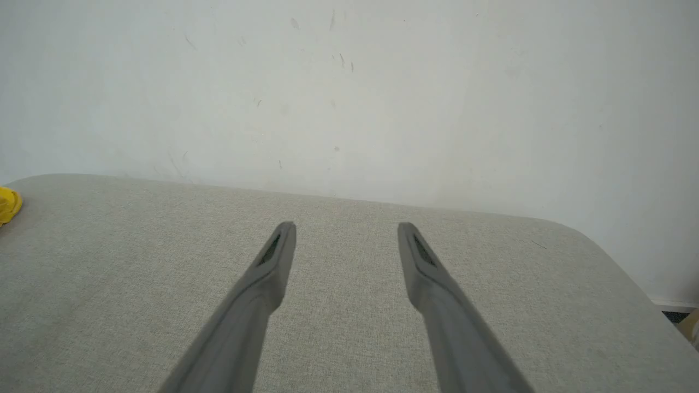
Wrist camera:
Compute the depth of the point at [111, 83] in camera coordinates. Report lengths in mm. 544
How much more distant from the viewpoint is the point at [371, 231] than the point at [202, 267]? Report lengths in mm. 82
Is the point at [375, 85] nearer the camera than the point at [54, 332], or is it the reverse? point at [54, 332]
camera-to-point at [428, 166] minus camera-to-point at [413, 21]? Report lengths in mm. 124
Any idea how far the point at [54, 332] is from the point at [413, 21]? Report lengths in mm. 569
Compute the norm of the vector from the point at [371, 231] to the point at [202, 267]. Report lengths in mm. 210
